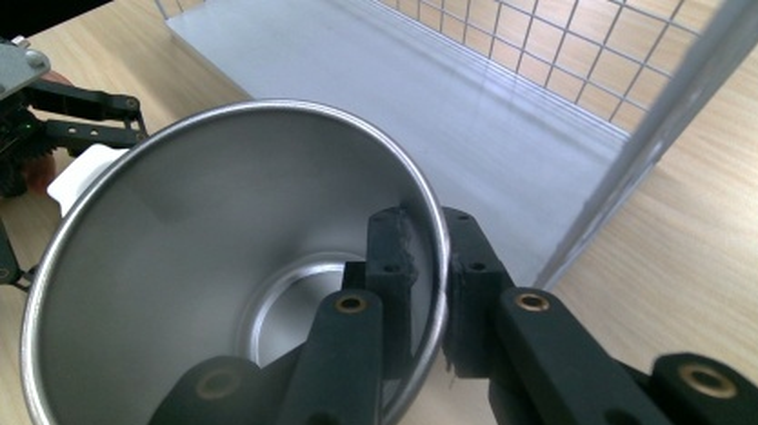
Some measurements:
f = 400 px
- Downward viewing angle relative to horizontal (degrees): 57
